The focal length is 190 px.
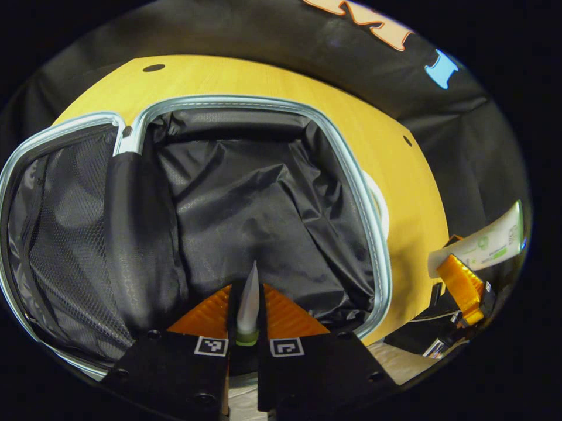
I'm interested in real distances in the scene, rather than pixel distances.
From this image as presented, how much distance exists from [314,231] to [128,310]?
8.04 inches

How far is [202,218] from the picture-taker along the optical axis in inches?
6.91

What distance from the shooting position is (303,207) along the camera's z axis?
8.97 inches

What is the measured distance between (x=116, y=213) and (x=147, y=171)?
0.172 feet

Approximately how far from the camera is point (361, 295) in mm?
178

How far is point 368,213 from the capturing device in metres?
0.19

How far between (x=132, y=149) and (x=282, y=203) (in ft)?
0.56

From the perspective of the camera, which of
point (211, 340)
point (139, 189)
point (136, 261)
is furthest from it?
point (139, 189)

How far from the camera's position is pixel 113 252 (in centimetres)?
7.9

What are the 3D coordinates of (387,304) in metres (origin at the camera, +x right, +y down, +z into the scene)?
(0.122, 0.114, 0.157)

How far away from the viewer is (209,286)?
0.515ft

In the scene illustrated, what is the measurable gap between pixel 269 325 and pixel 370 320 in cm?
14.7

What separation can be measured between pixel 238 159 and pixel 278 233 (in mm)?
108

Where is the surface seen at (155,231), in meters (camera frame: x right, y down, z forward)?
(-0.093, 0.018, 0.116)

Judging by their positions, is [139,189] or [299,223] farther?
[299,223]

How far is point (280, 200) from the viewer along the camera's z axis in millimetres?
220

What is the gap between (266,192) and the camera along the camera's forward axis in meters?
0.22

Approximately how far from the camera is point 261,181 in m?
0.21

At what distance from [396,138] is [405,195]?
0.29 m

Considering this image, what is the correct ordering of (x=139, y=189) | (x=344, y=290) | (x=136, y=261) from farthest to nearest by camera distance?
(x=344, y=290) > (x=139, y=189) > (x=136, y=261)

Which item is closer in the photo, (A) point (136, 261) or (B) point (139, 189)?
(A) point (136, 261)

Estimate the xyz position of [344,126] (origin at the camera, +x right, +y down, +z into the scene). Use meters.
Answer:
(0.153, -0.216, 0.376)

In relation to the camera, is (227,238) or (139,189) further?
(227,238)
